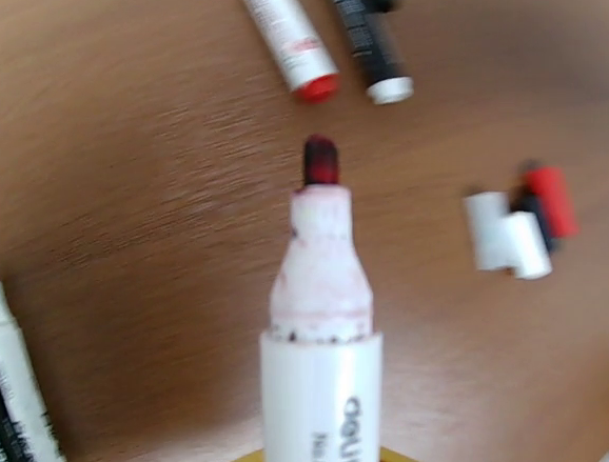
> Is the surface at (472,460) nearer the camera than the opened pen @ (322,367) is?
no
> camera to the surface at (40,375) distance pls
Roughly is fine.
about 14 centimeters
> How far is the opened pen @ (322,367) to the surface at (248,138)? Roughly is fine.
about 15 centimeters
